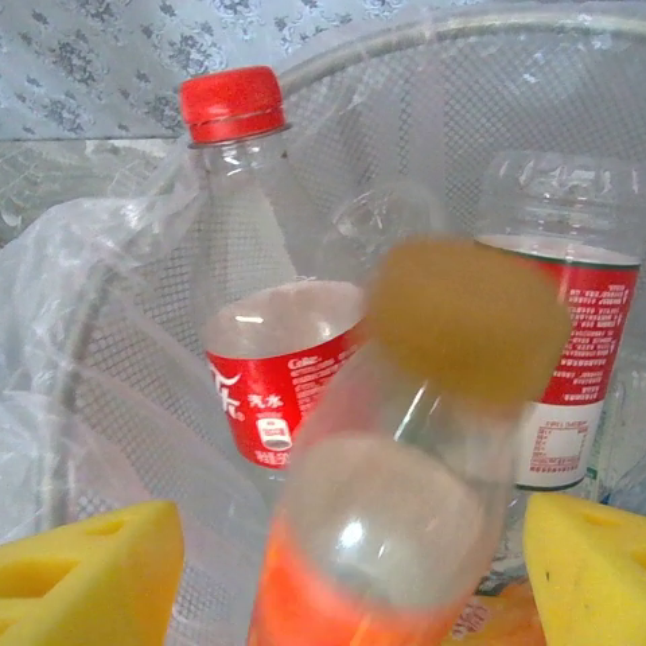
For the fingers to point straight at the bottle located at (277, 295), how much horizontal and vertical travel is needed?
A: left: 23 millimeters, up: 8 millimeters
B: right: 23 millimeters, up: 8 millimeters
A
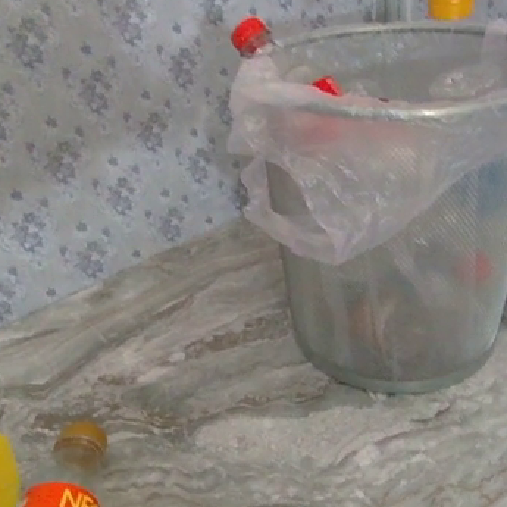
For the fingers to point straight at the small bottle located at (252, 36), how much horizontal and vertical travel is needed?
A: left: 40 millimeters, up: 26 millimeters
B: left: 40 millimeters, down: 26 millimeters
C: right: 40 millimeters, up: 26 millimeters
D: right: 40 millimeters, down: 26 millimeters
A
